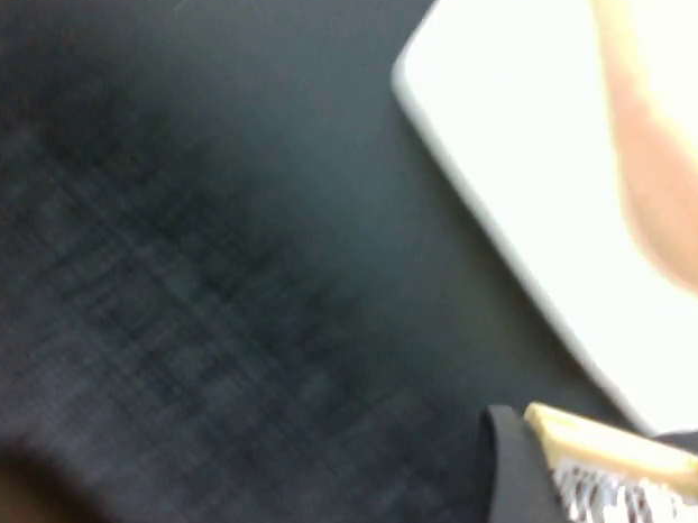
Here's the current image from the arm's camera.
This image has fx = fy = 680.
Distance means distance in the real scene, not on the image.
How much distance lies between point (x=349, y=318) and point (x=172, y=459), point to point? Answer in a sentence. The distance from point (x=349, y=318) to point (x=172, y=459) is 9.3 centimeters.
Guess how far point (x=172, y=459) is from the lens. Answer in a sentence. Point (x=172, y=459) sits 27.9 centimeters from the camera.
From where this photo was taken, how far away is point (x=349, y=318)? Answer in a sentence. The range from the camera to point (x=349, y=318) is 29.3 centimeters.
